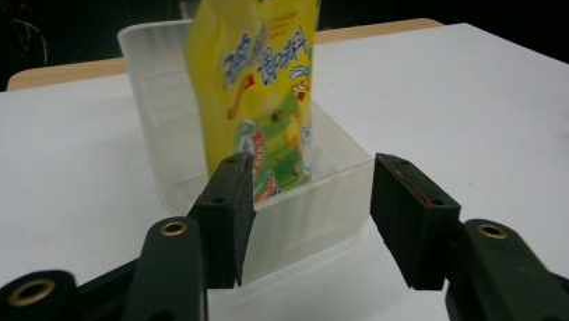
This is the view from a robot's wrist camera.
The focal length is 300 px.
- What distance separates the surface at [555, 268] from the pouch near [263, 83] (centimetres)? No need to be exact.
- 25 cm
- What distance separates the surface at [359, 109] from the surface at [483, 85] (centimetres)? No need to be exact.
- 21 cm
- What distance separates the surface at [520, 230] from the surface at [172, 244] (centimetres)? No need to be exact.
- 29 cm
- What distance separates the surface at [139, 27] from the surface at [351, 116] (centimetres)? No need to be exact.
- 23 cm
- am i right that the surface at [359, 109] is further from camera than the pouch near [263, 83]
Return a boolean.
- true
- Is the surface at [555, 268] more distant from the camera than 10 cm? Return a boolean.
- true
